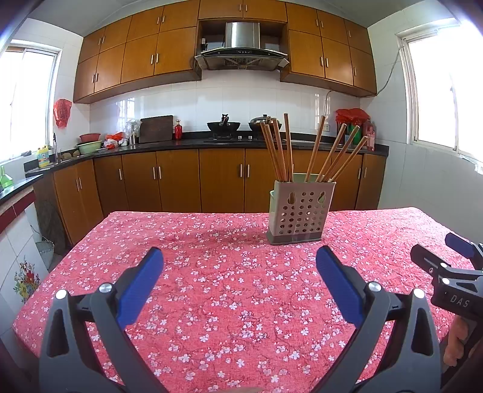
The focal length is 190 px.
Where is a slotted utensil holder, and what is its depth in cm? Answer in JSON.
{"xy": [299, 205], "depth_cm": 37.1}
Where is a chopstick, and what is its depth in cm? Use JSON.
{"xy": [337, 173], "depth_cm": 35.7}
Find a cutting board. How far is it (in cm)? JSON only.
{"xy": [156, 128], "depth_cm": 187.4}
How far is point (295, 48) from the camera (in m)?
1.359
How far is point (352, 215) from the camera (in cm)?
53.5
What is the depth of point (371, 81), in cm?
145.0
